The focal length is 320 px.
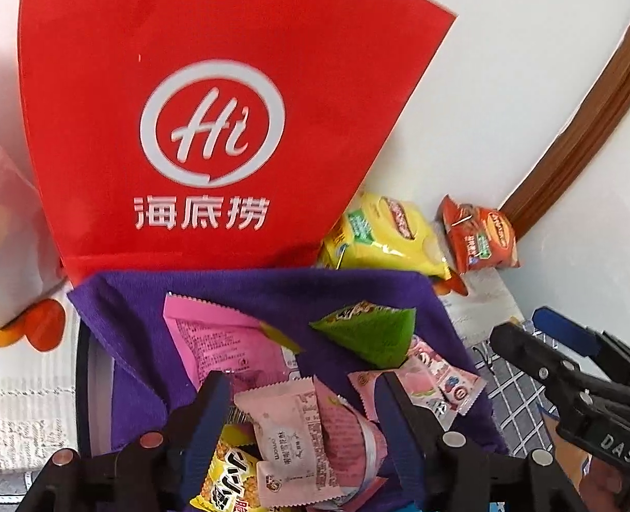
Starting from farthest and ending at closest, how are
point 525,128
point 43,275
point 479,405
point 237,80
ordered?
point 525,128
point 479,405
point 43,275
point 237,80

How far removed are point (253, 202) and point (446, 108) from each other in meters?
0.283

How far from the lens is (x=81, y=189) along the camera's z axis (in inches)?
6.14

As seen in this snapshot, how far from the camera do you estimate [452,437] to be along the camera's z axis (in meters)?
0.070

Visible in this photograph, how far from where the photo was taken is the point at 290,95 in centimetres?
16.5

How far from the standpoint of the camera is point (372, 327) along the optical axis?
0.843 feet

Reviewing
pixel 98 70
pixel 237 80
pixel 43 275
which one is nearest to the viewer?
pixel 98 70

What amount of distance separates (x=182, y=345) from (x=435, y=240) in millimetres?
337

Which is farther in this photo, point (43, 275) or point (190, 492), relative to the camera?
point (43, 275)

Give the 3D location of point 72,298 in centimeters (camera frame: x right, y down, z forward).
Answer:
(-17.6, 2.5, 18.1)

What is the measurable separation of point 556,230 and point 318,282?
51.7 cm

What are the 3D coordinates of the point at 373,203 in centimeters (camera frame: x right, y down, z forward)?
(6.9, -6.3, 37.1)

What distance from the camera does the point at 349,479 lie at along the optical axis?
0.158 meters

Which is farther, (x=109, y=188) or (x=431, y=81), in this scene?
(x=431, y=81)

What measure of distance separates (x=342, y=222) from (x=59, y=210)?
25.9cm

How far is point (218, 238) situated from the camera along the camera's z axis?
23.2 cm

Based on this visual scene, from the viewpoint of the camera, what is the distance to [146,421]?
0.170m

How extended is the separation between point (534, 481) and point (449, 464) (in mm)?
24

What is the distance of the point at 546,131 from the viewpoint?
41.6 centimetres

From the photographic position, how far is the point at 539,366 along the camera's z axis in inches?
4.65

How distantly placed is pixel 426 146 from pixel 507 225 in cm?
25.4

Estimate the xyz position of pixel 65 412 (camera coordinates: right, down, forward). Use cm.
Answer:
(-18.1, 10.6, 15.6)

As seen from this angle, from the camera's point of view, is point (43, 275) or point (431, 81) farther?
point (431, 81)
